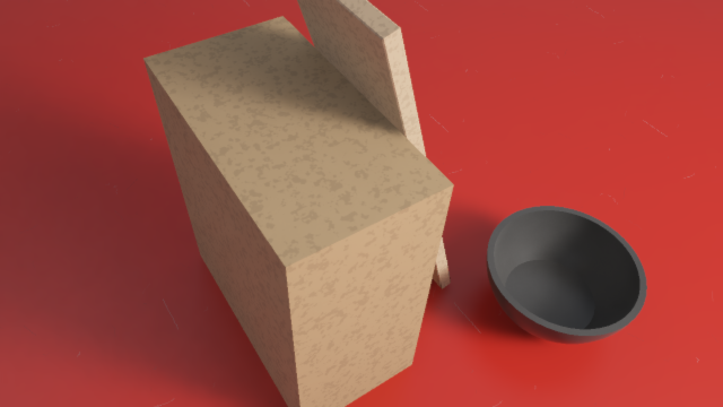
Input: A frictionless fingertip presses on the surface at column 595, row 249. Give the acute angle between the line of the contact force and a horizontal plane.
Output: approx. 22 degrees
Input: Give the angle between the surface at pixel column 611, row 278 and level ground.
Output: approx. 64 degrees
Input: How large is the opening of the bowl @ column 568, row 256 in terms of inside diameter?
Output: approx. 8 cm
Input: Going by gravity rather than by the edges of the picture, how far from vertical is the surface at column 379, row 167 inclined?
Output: approx. 90 degrees
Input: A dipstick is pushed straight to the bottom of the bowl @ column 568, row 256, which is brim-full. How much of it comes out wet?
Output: approx. 3 cm
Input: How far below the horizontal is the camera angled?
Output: approx. 49 degrees
